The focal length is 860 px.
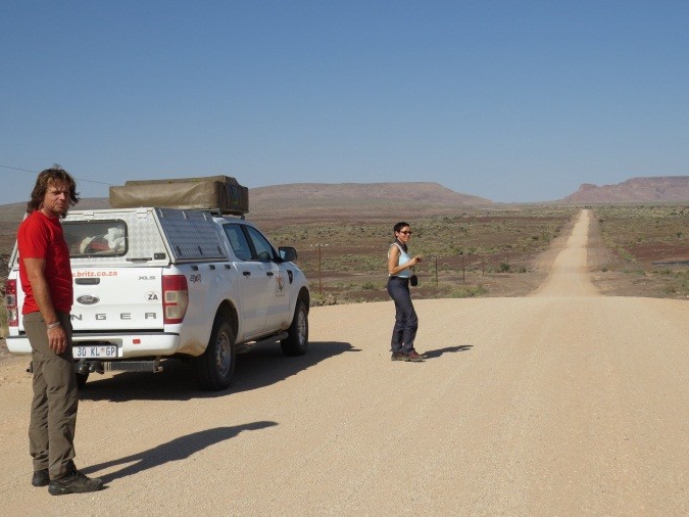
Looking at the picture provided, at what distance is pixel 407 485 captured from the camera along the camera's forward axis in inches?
222

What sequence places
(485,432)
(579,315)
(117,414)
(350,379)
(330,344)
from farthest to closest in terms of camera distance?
(579,315) → (330,344) → (350,379) → (117,414) → (485,432)

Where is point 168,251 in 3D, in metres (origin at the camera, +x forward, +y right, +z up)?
(8.70, -1.77, 0.07)

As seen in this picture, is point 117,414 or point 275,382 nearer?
point 117,414

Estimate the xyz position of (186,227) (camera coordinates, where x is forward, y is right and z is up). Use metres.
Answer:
(9.42, -1.73, 0.34)

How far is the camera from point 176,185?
14.1 meters

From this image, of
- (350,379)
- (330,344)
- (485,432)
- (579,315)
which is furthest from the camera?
(579,315)

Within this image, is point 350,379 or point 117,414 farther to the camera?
point 350,379

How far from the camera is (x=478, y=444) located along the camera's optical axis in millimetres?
6676

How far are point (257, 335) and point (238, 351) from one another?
2.24ft

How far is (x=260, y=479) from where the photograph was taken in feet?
19.1

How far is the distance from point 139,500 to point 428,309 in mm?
14170

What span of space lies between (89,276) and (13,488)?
313 cm

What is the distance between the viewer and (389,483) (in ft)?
18.7

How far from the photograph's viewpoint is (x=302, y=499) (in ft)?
17.7

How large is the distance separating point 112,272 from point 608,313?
38.3ft

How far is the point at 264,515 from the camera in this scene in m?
5.08

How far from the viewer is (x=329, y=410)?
812cm

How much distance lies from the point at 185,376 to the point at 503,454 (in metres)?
5.43

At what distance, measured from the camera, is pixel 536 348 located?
477 inches

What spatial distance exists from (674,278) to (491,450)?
3386 cm

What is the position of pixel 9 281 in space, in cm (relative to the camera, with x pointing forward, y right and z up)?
(862, -336, -23)

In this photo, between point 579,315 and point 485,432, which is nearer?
point 485,432
